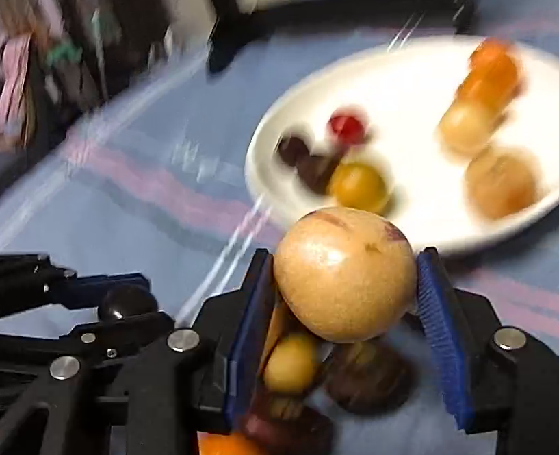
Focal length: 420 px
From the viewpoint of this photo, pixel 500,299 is 19.2 centimetres away.
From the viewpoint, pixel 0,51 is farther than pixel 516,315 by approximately 254.0 centimetres.
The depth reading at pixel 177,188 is 36.7 centimetres.
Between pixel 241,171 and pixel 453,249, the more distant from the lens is pixel 241,171.
